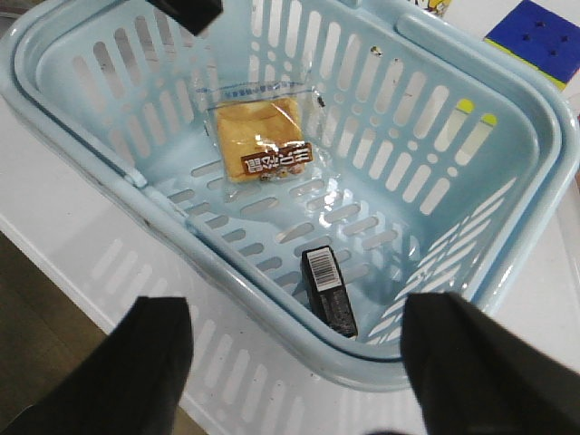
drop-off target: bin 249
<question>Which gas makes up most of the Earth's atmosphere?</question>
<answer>Nitrogen</answer>
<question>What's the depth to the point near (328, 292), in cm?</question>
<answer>33.6</answer>
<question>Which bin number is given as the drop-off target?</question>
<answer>Bin 249</answer>
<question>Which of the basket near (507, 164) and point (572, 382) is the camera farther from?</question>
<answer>basket near (507, 164)</answer>
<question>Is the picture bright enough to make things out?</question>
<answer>Yes, the scene is brightly lit and easy to make out.</answer>
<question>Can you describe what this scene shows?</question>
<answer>A light blue plastic basket with slotted sides sits on a white surface. Inside it are a clear wrapped package with something golden brown in it and a small black item with a barcode label. Dark gripper parts show at the edges of the view.</answer>
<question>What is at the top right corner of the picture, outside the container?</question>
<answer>A blue and yellow object</answer>
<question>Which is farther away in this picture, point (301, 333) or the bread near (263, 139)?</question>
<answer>bread near (263, 139)</answer>
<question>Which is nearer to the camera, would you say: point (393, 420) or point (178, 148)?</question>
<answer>point (393, 420)</answer>
